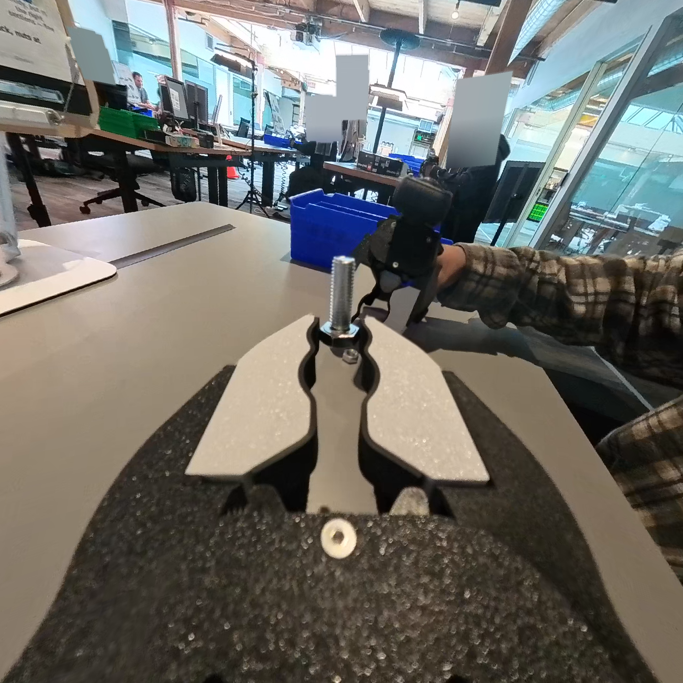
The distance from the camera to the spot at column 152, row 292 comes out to 350 millimetres.
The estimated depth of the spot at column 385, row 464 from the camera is 69 millimetres.
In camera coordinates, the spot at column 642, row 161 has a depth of 2750 millimetres.
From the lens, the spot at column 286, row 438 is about 71 millimetres away.
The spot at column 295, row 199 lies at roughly 497 millimetres from the camera.
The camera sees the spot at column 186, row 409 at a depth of 78 millimetres.
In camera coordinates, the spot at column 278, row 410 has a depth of 78 millimetres.
